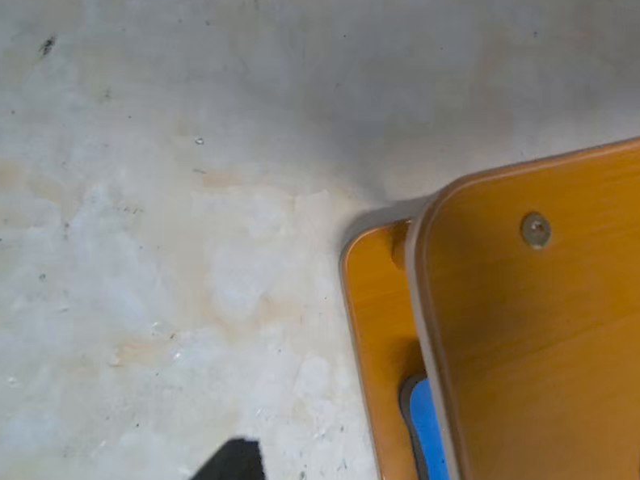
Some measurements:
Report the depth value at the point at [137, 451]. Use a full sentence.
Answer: The camera sees the point at [137, 451] at a depth of 255 millimetres.
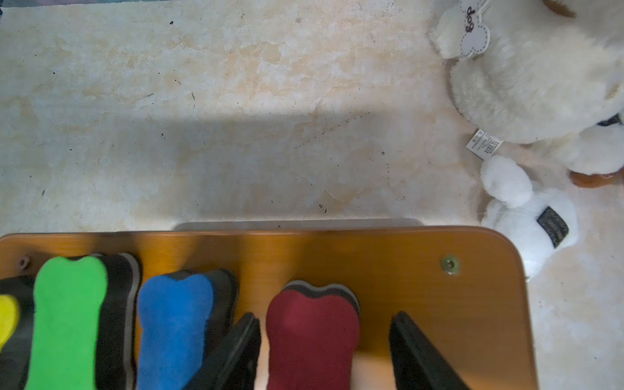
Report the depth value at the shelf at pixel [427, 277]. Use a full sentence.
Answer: The camera sees the shelf at pixel [427, 277] at a depth of 108 millimetres.
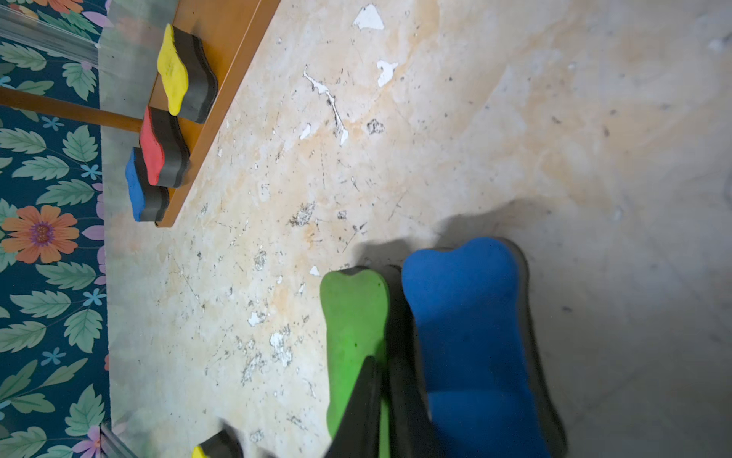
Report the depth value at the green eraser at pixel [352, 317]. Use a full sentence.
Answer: The camera sees the green eraser at pixel [352, 317] at a depth of 99 millimetres.
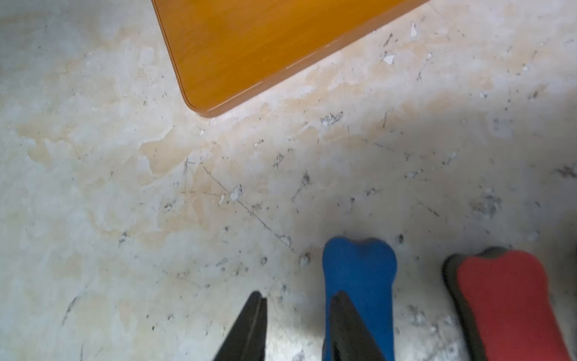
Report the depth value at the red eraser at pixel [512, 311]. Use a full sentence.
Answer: The camera sees the red eraser at pixel [512, 311] at a depth of 114 millimetres.
